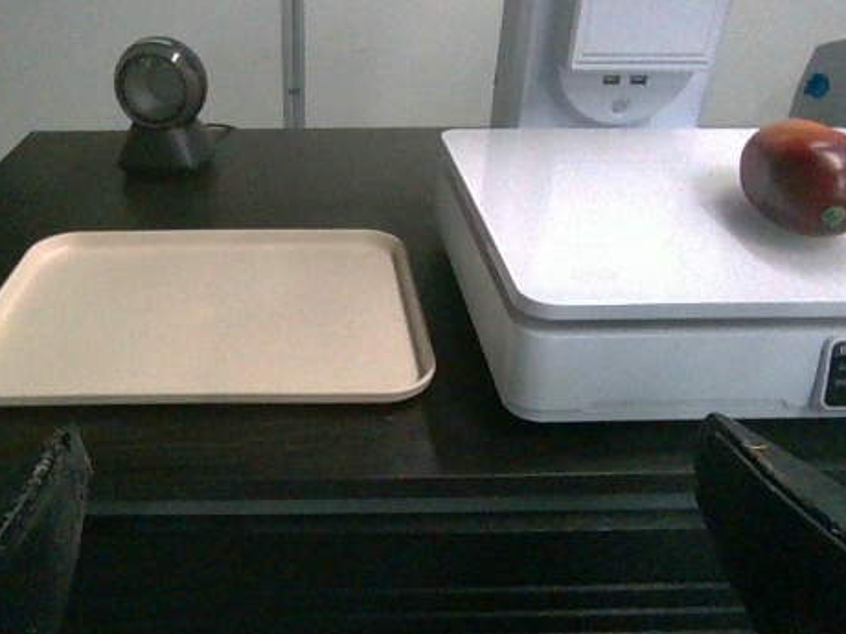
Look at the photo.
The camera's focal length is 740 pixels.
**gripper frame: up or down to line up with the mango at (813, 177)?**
Down.

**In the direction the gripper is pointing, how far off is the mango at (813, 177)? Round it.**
30 cm.

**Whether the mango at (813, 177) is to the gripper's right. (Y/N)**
Y.

